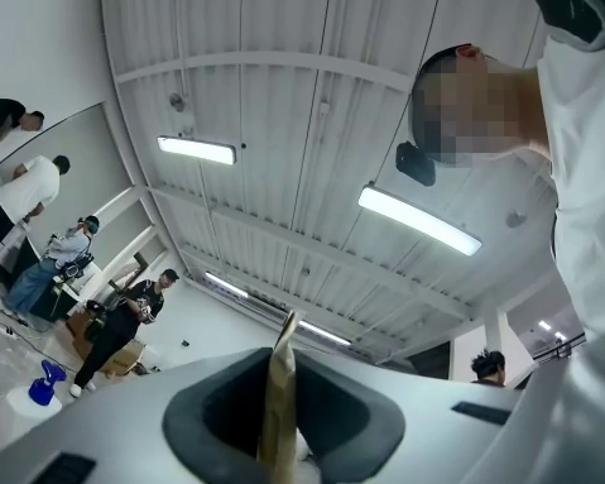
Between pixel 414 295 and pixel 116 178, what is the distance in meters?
4.75

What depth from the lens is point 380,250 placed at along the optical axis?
2258mm

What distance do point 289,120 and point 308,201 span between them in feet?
2.86

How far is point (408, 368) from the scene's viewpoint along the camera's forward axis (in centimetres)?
383.3

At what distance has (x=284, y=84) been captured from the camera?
1392mm

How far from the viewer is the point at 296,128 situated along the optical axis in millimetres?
1647

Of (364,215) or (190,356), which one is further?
(190,356)

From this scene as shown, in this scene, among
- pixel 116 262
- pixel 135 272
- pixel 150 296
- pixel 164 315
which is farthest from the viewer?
pixel 164 315

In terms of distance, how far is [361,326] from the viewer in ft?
11.76

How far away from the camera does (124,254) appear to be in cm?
273.4

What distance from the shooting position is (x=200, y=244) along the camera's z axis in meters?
3.83

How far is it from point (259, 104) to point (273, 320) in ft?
13.89

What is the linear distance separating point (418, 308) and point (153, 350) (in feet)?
17.11

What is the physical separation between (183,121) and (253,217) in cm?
147.3

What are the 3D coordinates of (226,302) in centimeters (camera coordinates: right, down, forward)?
(-189.7, 152.7, 441.0)

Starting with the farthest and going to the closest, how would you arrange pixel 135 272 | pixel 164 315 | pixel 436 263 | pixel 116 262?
pixel 164 315
pixel 135 272
pixel 116 262
pixel 436 263

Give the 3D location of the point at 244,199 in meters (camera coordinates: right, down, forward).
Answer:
(-0.773, -0.591, 2.483)

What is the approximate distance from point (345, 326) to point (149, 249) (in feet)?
14.75

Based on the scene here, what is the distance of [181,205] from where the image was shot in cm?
308.3

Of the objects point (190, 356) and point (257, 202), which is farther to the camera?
point (190, 356)

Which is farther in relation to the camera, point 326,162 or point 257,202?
point 257,202

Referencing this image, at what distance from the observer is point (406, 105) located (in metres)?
1.23

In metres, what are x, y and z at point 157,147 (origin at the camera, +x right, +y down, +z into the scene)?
(-2.164, -1.518, 2.300)
